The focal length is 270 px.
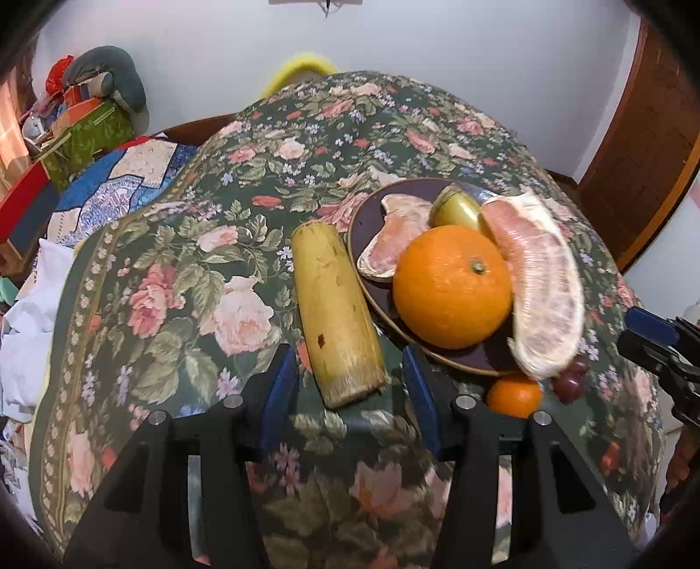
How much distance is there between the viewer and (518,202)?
0.15 meters

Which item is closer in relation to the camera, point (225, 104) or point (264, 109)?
point (264, 109)

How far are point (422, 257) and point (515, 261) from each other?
0.06m

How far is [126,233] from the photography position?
0.19 metres

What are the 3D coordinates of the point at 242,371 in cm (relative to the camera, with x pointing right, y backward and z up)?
(-5.9, -13.1, -4.8)

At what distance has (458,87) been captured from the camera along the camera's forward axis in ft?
3.57

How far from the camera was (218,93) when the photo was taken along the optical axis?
3.225ft

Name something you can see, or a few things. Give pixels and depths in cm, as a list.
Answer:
- plate (372, 221): 20.1 cm

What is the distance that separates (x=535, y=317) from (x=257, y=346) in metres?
0.15

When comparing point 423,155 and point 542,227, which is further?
point 423,155

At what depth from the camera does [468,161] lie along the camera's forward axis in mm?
335

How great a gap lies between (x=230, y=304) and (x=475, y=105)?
1.65 metres

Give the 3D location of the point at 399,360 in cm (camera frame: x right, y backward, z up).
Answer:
(2.8, -14.9, -4.5)

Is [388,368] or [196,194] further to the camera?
[196,194]

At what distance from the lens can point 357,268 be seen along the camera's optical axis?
16.8cm

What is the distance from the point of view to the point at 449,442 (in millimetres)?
62

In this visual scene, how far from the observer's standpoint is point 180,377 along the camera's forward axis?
117 mm

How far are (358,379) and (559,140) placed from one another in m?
2.21
